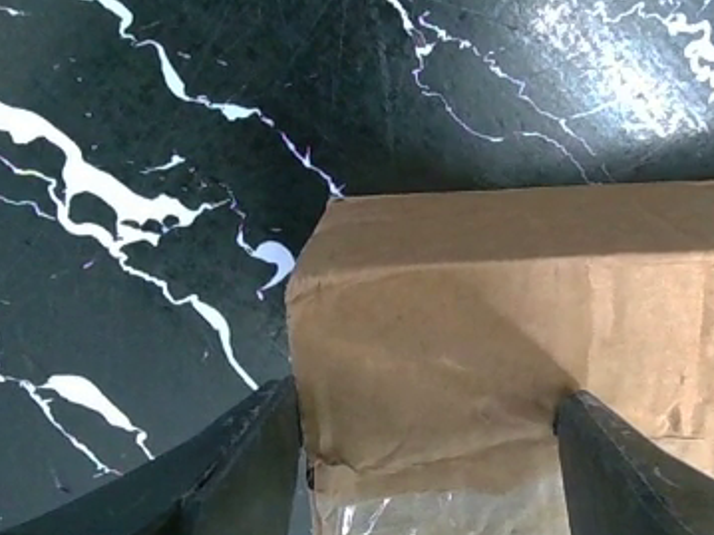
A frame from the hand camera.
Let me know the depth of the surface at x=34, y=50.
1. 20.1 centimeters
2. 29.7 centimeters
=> 1. 20.1 centimeters
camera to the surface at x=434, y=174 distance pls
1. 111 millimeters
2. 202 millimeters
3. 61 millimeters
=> 2. 202 millimeters
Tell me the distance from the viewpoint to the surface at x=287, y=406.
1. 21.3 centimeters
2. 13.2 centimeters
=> 2. 13.2 centimeters
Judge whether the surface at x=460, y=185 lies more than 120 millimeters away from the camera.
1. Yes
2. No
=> 1. Yes
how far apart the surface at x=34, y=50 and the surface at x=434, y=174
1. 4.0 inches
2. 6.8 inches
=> 1. 4.0 inches
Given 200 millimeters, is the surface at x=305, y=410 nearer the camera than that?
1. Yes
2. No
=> 1. Yes
